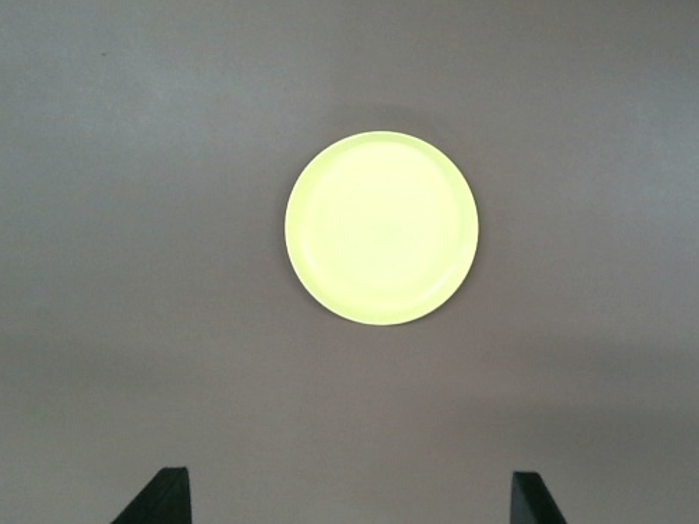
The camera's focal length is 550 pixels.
| viewer distance to the surface at 174,35 | 21 in |
| the surface at 313,181–the surface at 581,395 distance | 14 in |
| viewer distance to the surface at 434,299 | 21 in |
| depth at the surface at 0,435 | 24 in |
| the surface at 313,181 depth value | 21 in |
| the surface at 110,519 depth | 24 in |
| the surface at 581,395 distance from lens | 21 in |
